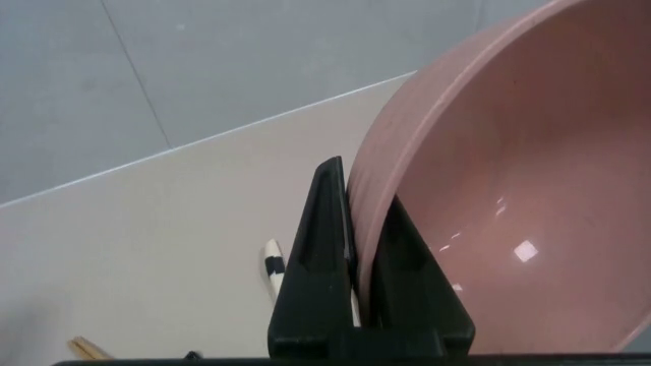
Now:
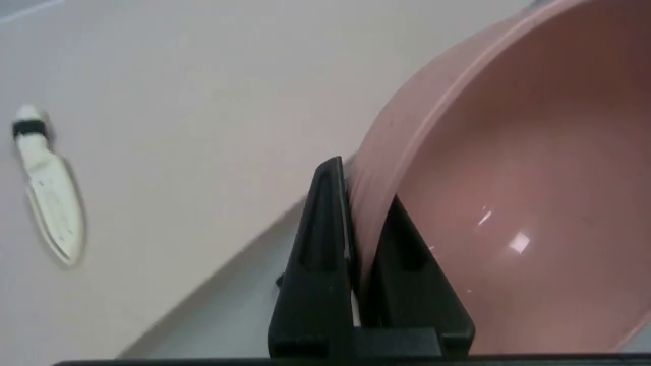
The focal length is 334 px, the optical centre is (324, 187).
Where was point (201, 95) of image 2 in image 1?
hidden
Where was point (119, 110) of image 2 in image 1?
hidden
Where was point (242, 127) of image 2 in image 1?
hidden
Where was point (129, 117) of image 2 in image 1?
hidden
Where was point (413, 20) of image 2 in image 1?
hidden
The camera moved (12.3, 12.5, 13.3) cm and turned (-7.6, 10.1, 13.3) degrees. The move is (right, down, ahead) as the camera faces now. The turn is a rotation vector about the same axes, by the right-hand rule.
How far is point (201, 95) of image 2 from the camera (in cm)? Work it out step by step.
Match in image 1: hidden, so can't triangulate
Depth by eye ≈ 31.2 cm
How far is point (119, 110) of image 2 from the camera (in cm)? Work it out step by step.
Match in image 1: hidden, so can't triangulate
Depth by eye ≈ 30.3 cm
